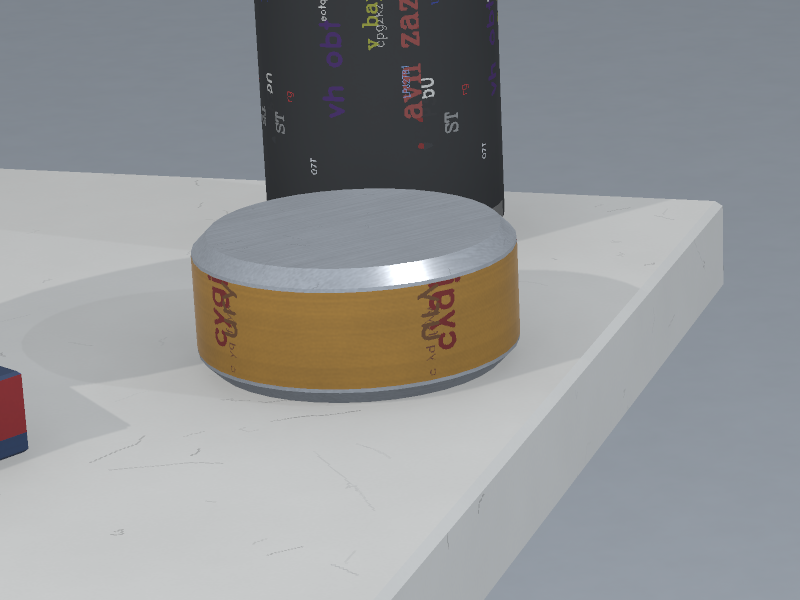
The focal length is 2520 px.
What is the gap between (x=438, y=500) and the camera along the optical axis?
0.56 metres

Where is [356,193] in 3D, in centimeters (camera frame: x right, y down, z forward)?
(-1.2, -2.9, 68.7)

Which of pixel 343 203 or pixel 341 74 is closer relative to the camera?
pixel 343 203

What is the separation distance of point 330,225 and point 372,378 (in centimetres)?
5.3

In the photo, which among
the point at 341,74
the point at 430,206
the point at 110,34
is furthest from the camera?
the point at 110,34

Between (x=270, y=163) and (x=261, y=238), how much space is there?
0.363 feet

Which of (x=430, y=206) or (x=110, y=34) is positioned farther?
(x=110, y=34)

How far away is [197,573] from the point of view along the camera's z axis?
1.740ft

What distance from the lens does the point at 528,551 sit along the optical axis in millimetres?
2340

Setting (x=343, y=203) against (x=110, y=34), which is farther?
(x=110, y=34)

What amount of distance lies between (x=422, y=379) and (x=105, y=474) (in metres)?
0.09

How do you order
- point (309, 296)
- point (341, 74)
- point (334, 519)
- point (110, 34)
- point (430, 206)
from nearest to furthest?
1. point (334, 519)
2. point (309, 296)
3. point (430, 206)
4. point (341, 74)
5. point (110, 34)

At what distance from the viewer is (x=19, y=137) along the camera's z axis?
4053 mm

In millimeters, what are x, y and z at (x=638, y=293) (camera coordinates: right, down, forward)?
(67, -2, 707)

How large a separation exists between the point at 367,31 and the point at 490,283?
118 millimetres

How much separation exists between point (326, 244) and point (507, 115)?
3421 mm

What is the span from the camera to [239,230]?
65.6cm

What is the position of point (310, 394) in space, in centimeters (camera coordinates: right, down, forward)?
(-2.2, 2.4, 62.6)

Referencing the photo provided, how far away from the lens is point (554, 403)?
62.7 cm

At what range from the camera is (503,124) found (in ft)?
13.08

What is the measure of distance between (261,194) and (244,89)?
138.40 inches

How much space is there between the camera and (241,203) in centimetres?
81.9

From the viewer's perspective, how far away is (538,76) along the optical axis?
4314 millimetres
